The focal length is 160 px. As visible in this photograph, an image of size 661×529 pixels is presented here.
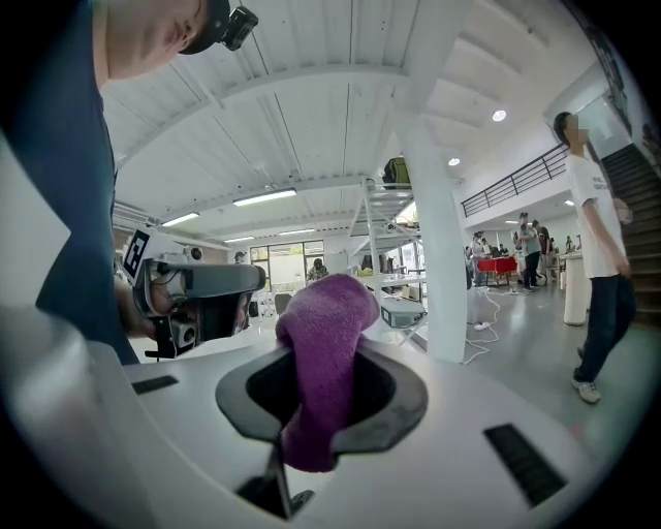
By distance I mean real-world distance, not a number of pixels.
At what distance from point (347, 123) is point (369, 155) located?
72.6cm

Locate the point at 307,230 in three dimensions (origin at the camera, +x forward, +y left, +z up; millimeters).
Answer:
(4901, 684, 947)

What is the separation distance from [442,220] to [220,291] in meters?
1.34

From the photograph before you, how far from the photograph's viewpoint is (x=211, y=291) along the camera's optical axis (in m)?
0.12

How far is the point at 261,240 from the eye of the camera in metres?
5.24

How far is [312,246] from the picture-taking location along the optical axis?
17.592ft

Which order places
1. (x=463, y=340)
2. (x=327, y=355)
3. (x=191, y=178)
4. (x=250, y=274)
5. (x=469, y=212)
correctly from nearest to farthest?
(x=327, y=355), (x=250, y=274), (x=463, y=340), (x=191, y=178), (x=469, y=212)

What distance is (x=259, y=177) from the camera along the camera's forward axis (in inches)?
93.78

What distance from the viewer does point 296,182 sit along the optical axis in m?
2.68

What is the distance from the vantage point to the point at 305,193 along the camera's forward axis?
323.8 centimetres

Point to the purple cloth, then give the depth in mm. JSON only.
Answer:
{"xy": [321, 341], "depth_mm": 78}

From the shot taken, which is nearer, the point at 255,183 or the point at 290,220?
the point at 255,183

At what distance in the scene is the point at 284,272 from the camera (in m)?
5.39

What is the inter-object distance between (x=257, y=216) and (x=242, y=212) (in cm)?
49.3

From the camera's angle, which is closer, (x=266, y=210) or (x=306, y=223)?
(x=266, y=210)

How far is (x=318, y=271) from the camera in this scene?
3142 mm

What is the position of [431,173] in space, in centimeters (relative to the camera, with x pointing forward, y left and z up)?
(102.5, -82.4, 70.3)

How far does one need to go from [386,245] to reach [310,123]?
1.76 m
